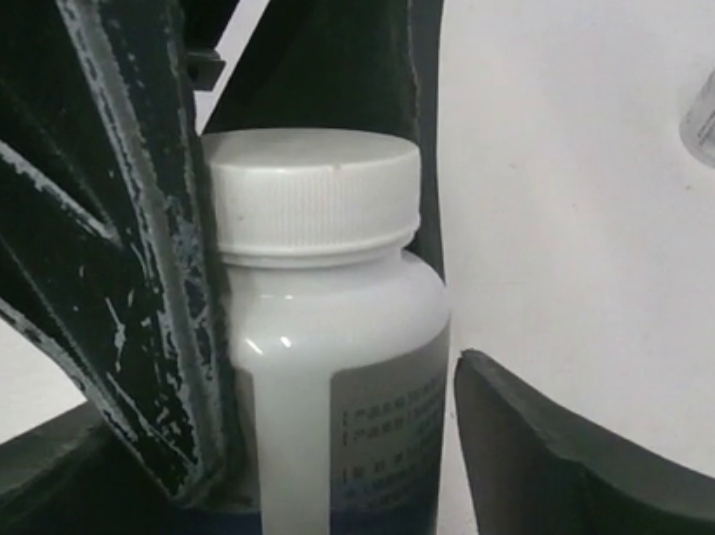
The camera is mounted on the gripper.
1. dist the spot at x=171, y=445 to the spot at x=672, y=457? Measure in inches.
Just about 11.5 in.
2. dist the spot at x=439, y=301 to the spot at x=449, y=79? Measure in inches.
Just about 13.9 in.
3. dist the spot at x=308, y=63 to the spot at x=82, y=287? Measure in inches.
Just about 2.7 in.
